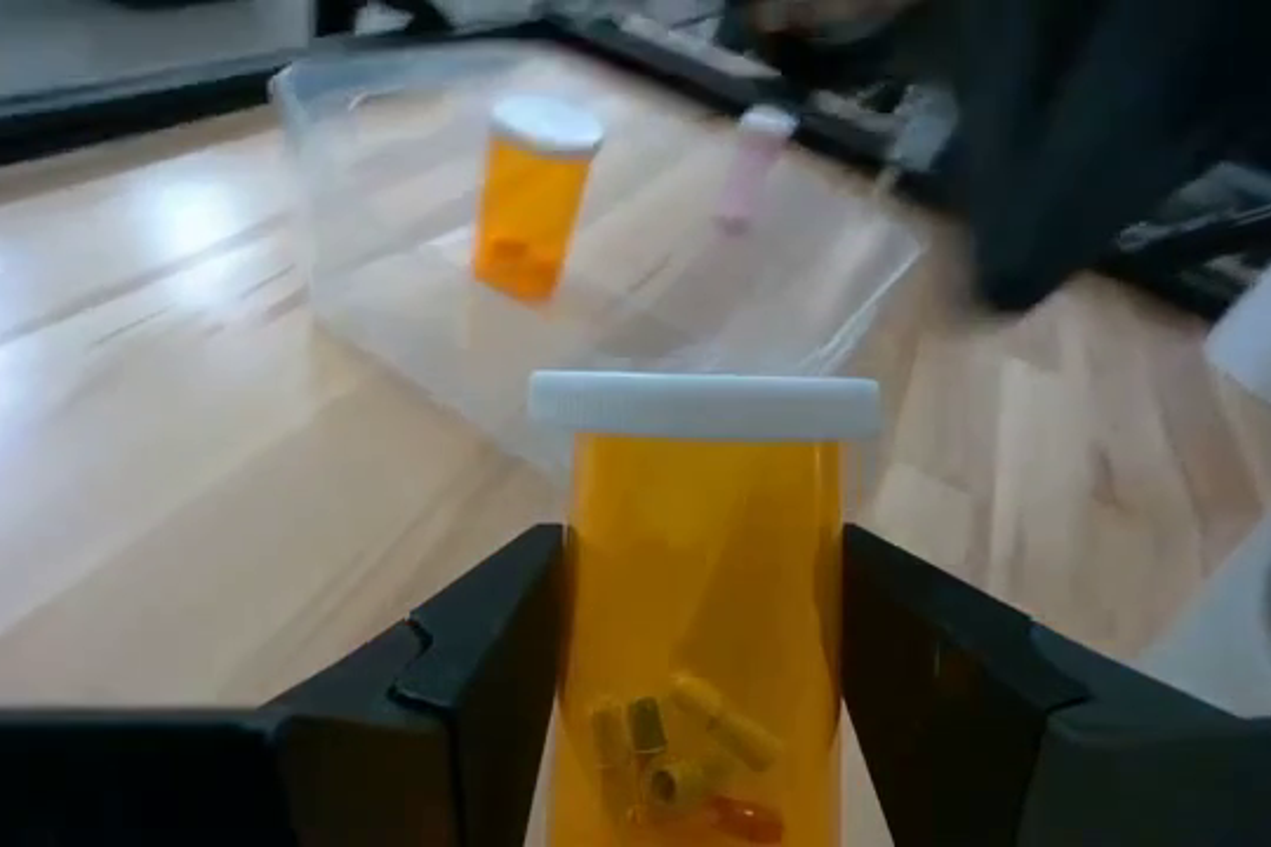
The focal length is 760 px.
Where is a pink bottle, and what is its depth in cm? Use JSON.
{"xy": [763, 130], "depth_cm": 40.3}
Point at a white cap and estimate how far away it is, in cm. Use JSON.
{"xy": [549, 125], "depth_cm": 28.7}
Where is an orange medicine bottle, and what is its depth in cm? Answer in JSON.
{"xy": [695, 761], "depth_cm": 8.6}
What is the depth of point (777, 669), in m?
0.086
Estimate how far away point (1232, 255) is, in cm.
51.4
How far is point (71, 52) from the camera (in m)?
2.234
